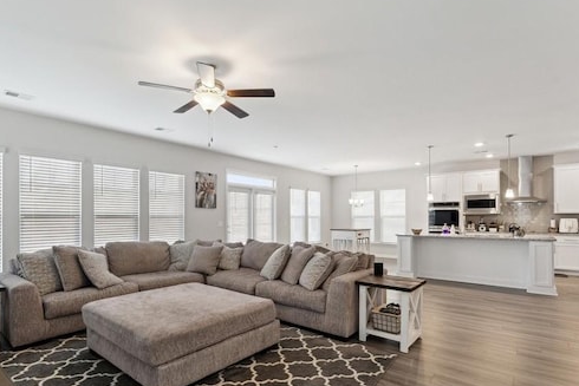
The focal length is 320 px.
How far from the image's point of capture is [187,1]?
2183 mm

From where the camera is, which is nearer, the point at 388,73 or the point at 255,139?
the point at 388,73

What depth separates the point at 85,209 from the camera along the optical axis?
473 cm

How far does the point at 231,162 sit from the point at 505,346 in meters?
5.81

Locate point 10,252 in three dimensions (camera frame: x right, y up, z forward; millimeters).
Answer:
(-3759, -795, 3936)

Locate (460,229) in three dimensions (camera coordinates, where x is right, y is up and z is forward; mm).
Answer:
(4216, -951, 8303)

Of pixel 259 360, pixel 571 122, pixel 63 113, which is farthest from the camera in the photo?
pixel 571 122

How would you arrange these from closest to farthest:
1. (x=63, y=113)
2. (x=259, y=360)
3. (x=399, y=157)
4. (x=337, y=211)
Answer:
(x=259, y=360)
(x=63, y=113)
(x=399, y=157)
(x=337, y=211)

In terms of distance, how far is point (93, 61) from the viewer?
291 centimetres

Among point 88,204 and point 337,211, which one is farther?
point 337,211

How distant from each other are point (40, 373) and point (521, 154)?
9433 millimetres

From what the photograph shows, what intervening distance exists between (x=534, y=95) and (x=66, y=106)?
5.76 metres

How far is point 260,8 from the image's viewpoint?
229 centimetres

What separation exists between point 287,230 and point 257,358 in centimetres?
617

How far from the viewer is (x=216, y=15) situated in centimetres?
234

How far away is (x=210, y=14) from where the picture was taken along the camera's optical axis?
2.32m

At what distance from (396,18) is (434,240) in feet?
17.9

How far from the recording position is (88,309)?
106 inches

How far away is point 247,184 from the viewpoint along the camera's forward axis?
793 cm

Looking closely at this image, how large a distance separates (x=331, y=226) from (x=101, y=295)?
8402 millimetres

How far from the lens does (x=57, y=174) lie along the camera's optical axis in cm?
448

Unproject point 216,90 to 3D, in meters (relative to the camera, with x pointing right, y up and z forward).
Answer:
(-0.67, 0.92, 2.92)

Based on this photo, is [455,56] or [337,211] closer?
[455,56]
